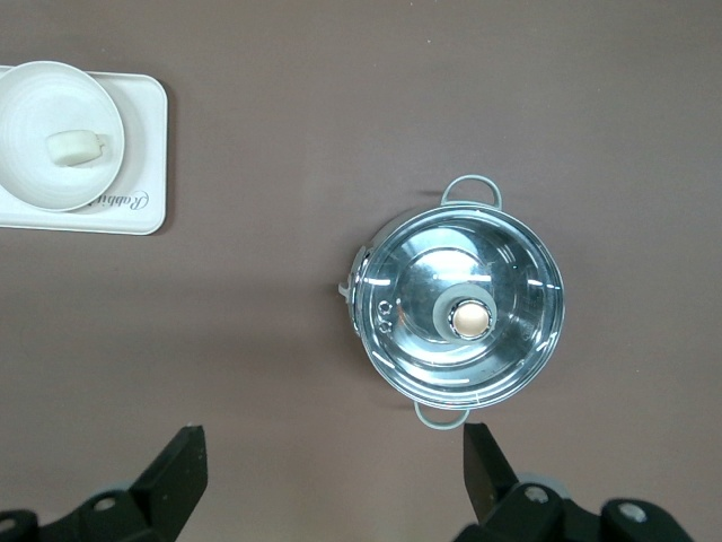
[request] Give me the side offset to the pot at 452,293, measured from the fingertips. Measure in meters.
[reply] right 0.111
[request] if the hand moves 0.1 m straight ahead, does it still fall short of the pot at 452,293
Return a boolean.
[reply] true
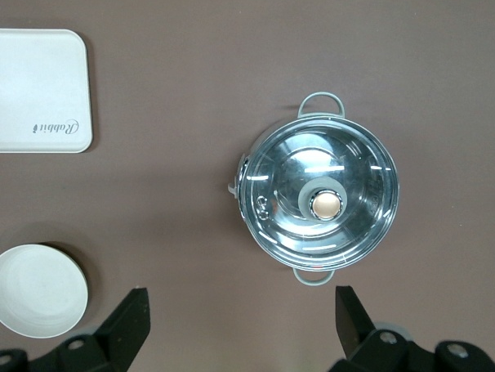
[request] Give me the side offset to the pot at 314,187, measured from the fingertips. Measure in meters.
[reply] right 0.086
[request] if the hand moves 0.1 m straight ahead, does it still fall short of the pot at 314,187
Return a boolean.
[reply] true
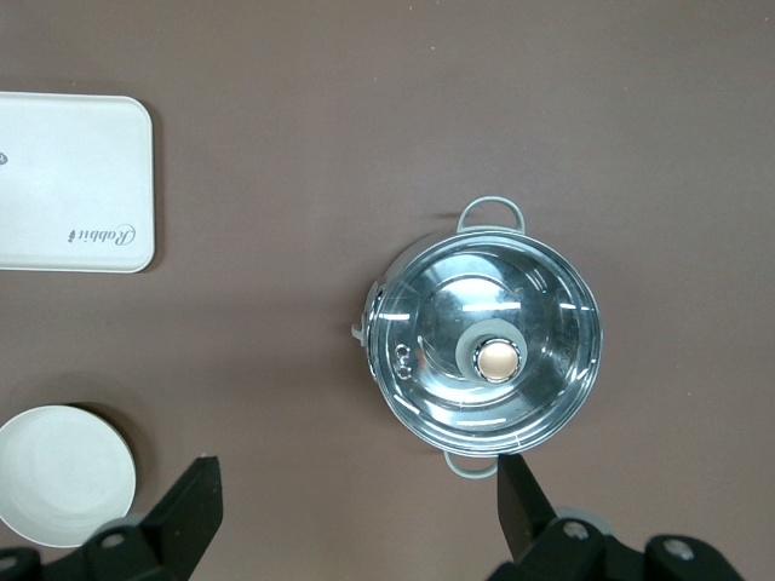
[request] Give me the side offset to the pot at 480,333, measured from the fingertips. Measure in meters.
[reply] right 0.101
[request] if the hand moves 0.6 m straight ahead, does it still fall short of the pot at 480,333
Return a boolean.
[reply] false
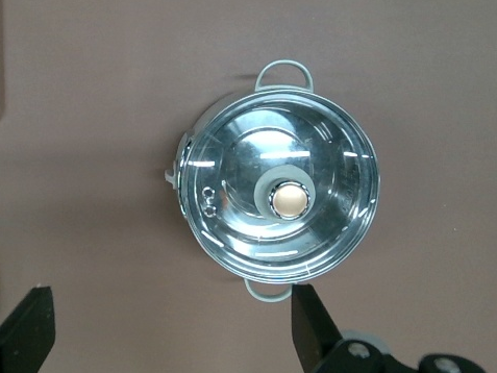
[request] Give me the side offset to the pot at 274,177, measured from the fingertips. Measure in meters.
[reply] right 0.099
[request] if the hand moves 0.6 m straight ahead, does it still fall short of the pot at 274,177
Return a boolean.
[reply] false
